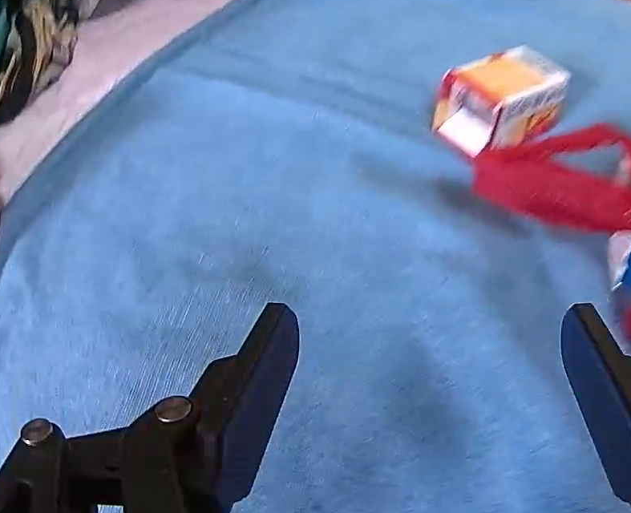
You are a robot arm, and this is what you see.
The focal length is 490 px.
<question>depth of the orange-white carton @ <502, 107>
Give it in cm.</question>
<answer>26.9 centimetres</answer>
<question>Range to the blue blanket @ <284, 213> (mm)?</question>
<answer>269 millimetres</answer>
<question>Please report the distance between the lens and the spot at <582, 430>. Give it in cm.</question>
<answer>17.6 centimetres</answer>
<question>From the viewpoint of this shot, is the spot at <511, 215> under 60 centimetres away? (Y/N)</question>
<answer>Y</answer>
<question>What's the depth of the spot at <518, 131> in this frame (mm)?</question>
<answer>294 millimetres</answer>
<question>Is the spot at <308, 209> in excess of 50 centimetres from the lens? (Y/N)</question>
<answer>N</answer>
